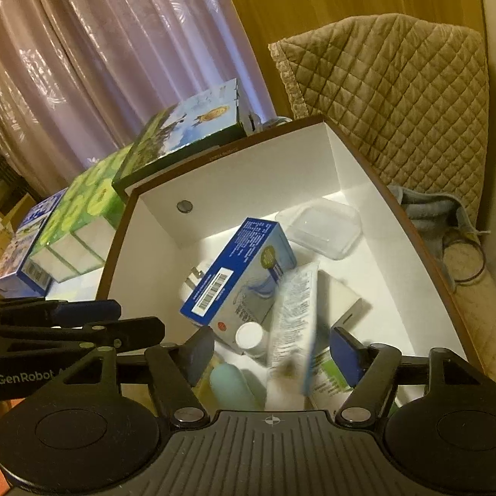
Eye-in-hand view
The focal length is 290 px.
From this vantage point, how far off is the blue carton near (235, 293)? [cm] Depth: 24.6 cm.
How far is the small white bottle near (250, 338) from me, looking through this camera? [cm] Looks like 23.0 cm.
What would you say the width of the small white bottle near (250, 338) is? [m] 0.032 m wide.
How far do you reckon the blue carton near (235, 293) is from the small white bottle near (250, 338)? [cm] The distance is about 4.1 cm.
